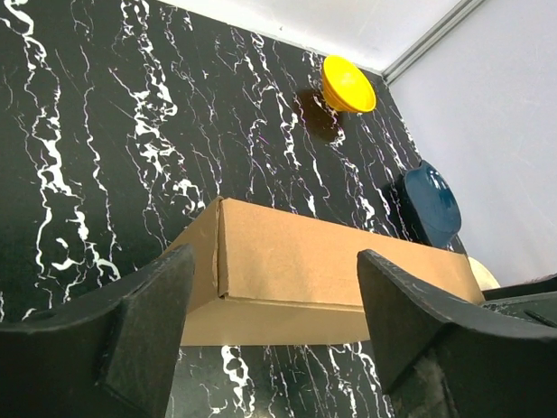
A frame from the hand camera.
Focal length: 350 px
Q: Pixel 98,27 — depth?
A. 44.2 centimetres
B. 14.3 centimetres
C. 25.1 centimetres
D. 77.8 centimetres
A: A.
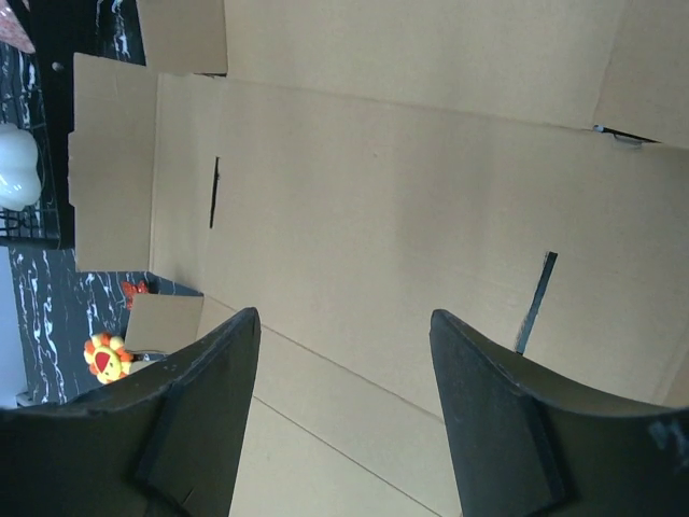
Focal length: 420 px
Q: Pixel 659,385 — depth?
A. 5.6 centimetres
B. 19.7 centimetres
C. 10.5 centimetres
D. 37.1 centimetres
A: B.
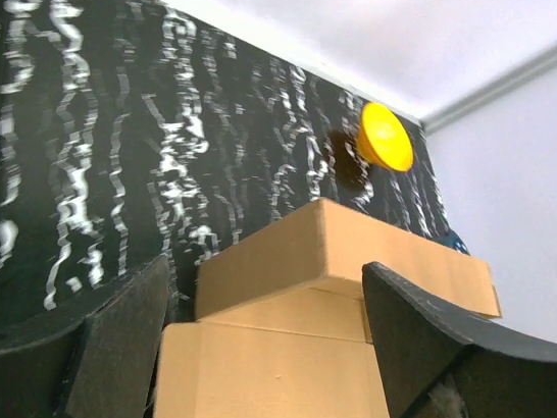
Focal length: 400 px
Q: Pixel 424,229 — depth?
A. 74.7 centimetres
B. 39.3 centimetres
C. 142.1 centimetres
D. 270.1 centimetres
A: A.
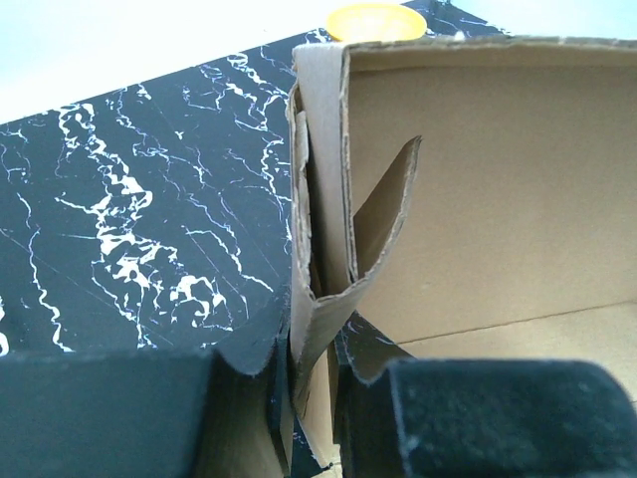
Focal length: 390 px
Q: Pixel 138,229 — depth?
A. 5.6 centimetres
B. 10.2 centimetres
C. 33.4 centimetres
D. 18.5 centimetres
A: C.
